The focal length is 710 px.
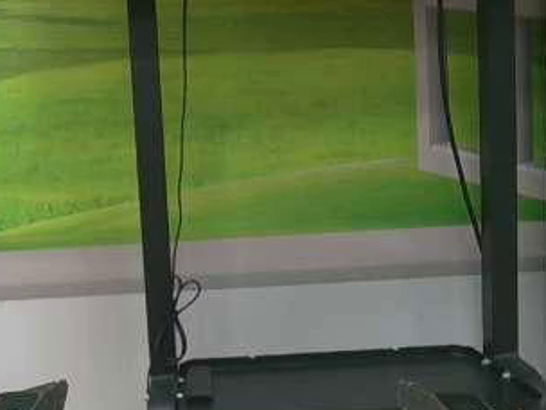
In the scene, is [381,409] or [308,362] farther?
[308,362]

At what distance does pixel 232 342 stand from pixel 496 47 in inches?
24.53

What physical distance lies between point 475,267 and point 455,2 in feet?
1.430

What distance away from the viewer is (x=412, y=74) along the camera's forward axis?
1190 mm

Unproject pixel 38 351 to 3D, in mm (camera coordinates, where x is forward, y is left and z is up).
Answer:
(1179, 408, -255)

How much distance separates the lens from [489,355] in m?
1.122

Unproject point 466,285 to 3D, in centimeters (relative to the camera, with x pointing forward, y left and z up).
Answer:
(122.4, -32.3, -13.7)

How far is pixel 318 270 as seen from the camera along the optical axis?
120.3cm

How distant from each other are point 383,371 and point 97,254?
50.3 cm

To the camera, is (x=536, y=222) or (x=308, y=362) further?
(x=536, y=222)

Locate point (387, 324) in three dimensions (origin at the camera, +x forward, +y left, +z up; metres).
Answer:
(1.220, -0.191, -0.205)

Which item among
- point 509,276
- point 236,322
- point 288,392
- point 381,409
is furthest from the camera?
point 236,322

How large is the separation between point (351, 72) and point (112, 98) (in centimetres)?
39.6

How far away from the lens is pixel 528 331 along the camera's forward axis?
4.041ft

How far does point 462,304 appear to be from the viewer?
1227 millimetres

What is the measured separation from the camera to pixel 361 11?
1176 mm

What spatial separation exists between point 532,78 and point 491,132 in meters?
0.169

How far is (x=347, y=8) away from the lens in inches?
46.22

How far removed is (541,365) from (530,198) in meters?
0.284

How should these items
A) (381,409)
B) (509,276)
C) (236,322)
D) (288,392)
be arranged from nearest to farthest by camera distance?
(381,409) < (288,392) < (509,276) < (236,322)

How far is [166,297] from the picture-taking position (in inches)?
41.22

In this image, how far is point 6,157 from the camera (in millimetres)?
1151
